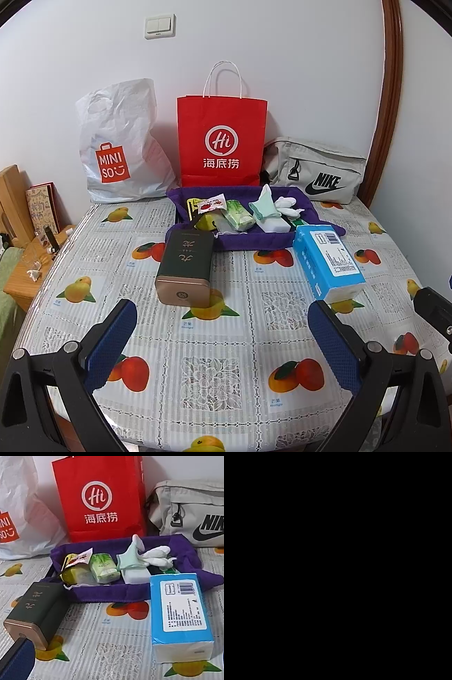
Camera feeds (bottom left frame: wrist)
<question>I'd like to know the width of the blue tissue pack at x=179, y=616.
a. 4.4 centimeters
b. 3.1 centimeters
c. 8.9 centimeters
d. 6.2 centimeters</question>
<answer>c</answer>
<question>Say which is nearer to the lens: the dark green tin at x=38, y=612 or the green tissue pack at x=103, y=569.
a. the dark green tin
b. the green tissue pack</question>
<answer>a</answer>
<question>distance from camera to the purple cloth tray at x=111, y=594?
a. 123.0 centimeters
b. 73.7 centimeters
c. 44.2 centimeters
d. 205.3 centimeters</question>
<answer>c</answer>
